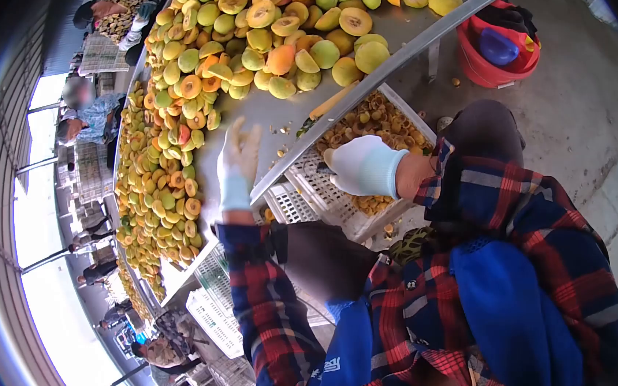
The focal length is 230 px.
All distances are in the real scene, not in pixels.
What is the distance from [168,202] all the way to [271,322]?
2.040ft

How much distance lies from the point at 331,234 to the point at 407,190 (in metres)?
0.270

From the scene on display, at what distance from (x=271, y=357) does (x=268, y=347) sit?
1.8cm

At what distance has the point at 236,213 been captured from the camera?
328 mm

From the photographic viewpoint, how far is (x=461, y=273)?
7.15 inches

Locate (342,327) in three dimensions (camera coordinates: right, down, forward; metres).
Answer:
(0.043, 0.180, 0.261)

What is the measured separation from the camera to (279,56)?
1.139 feet

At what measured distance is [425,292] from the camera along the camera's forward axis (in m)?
0.210

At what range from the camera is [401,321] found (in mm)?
181

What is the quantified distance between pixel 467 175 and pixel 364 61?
0.776 ft

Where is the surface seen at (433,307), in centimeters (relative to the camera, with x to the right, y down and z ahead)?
(12.4, 11.5, 18.0)

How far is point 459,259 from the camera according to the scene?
7.97 inches

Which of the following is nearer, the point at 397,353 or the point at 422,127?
the point at 397,353

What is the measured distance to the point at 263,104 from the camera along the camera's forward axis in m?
0.484

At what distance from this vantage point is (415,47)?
0.855ft

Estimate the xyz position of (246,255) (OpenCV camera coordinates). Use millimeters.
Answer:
(-97, 96, 329)

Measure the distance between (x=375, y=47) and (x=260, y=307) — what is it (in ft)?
1.466

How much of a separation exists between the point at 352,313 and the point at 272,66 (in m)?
0.433

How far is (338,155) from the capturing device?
0.323m
